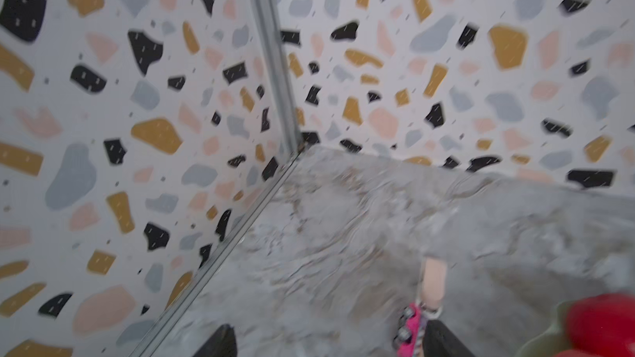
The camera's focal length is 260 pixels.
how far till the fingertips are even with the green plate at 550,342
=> 7.3cm
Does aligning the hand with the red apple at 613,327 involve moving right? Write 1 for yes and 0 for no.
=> 1
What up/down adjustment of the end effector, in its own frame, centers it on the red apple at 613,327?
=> 7.7cm down
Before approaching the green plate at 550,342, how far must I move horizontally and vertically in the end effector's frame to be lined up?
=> 17.9cm right; 11.2cm down
